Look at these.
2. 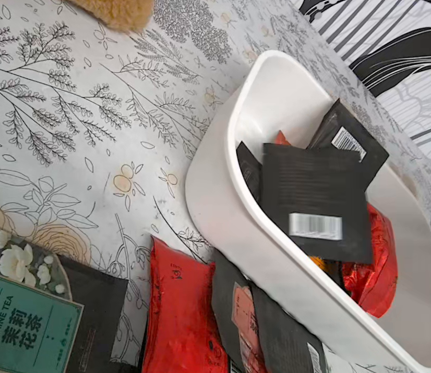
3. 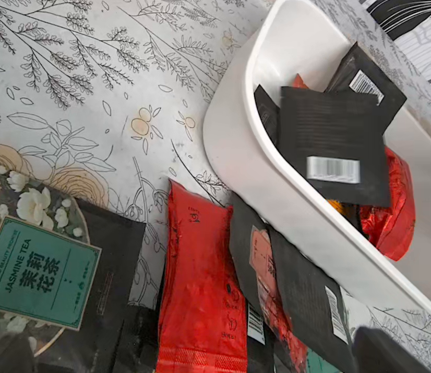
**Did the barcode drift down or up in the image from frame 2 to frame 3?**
up

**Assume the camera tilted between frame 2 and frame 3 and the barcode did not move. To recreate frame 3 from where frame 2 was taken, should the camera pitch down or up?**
down

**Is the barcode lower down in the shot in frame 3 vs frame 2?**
no

